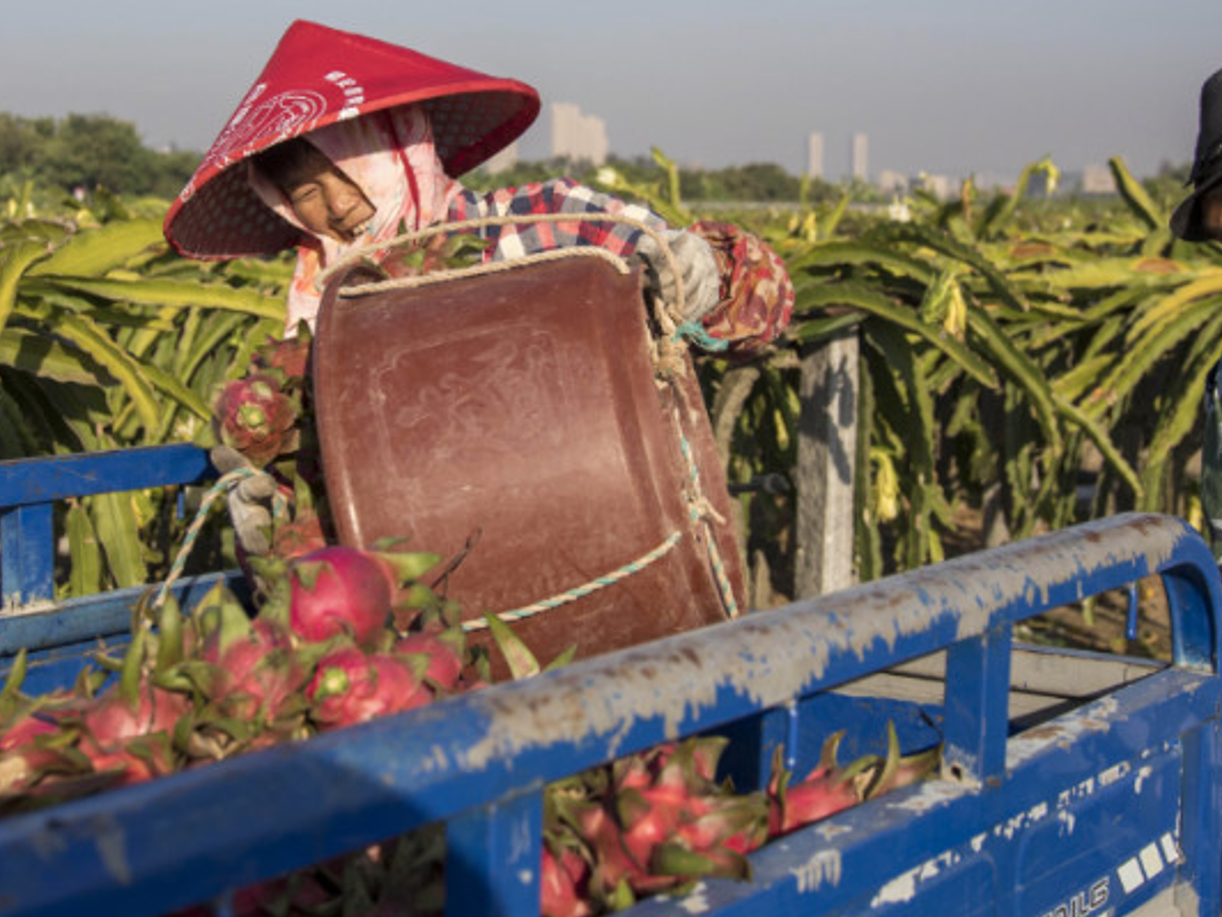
<question>Could you check which is nearer to the camera, the red conical hat near (x=331, y=97) or the brown plastic basin?</question>
<answer>brown plastic basin</answer>
<question>Looking at this photo, what's the depth of the woman wearing conical hat near (x=400, y=178) in meters?</question>
<answer>2.25</answer>
<question>Determine the length of the red conical hat near (x=331, y=97). Report lengths in meters.</question>
<answer>0.42</answer>
